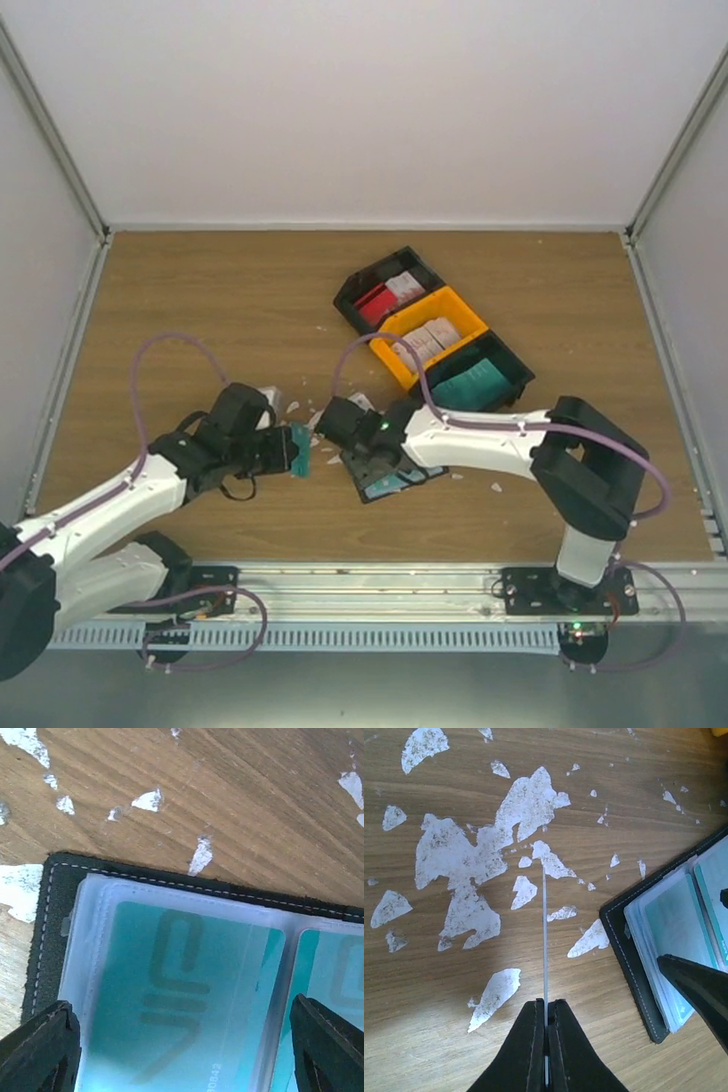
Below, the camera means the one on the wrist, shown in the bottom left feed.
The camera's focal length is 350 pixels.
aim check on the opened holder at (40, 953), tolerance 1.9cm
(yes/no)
no
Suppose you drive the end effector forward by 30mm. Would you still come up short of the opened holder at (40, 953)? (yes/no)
no
